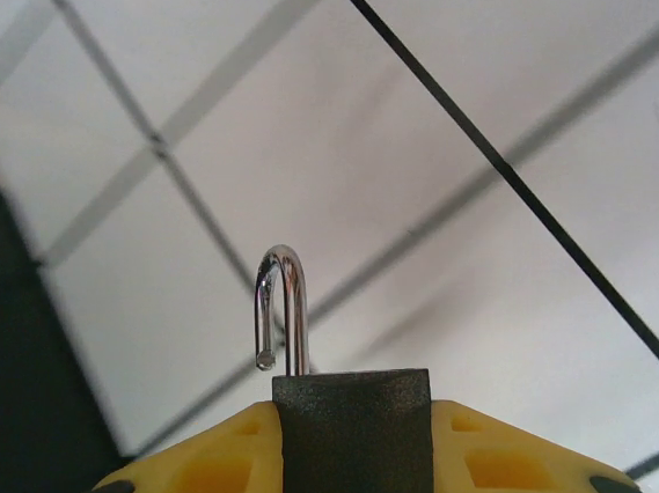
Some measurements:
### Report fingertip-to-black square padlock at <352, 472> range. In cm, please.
roughly 1.2 centimeters

